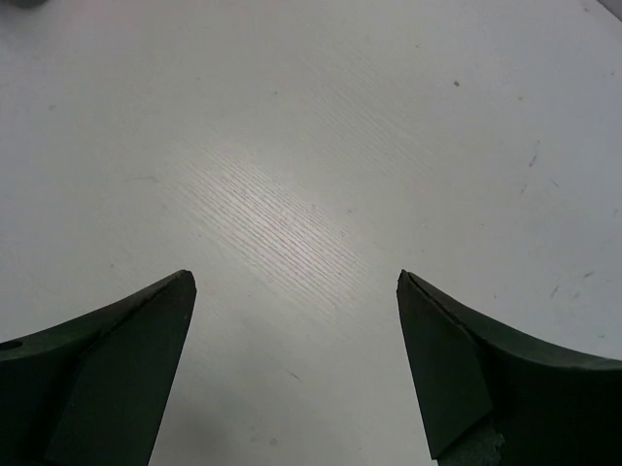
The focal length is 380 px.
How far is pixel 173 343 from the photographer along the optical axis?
128mm

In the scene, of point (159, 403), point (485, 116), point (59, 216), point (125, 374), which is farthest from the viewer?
point (485, 116)

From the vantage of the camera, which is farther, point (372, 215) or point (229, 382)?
point (372, 215)

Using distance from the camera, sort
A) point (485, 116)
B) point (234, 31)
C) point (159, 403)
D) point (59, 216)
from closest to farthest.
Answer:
1. point (159, 403)
2. point (59, 216)
3. point (234, 31)
4. point (485, 116)

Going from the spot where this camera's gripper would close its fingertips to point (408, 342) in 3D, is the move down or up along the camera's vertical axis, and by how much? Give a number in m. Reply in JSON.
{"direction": "down", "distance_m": 0.021}

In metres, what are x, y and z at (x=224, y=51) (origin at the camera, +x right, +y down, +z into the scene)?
(-0.080, -0.171, 0.346)

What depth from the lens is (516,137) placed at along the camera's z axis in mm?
385

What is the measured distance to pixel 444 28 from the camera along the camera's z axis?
1.283 feet

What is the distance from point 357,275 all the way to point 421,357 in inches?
8.44

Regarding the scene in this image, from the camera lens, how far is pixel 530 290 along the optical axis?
361mm

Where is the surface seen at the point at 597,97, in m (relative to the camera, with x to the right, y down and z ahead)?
(0.312, -0.155, 0.411)

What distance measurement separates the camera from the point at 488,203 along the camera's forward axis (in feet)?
1.206

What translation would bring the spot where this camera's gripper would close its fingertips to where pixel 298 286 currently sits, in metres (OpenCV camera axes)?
(-0.004, 0.024, 0.175)

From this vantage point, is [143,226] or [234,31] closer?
[143,226]

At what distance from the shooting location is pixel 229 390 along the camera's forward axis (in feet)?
0.990

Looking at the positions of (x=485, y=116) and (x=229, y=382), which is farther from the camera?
(x=485, y=116)

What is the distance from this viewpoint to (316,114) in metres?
0.352

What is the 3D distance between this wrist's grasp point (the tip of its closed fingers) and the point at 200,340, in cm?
18.7

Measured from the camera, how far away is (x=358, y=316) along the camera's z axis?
1.078ft

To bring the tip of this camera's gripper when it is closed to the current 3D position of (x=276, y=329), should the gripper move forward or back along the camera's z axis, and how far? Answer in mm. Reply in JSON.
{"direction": "forward", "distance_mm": 166}

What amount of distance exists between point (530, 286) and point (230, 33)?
37.0 cm

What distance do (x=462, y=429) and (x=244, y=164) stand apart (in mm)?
284

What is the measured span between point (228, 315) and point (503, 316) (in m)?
0.250

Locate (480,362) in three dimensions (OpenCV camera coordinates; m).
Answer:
(0.035, 0.026, 0.079)

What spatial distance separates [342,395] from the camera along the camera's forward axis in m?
0.316

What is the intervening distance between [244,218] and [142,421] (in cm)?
23.0

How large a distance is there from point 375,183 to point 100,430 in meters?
0.302
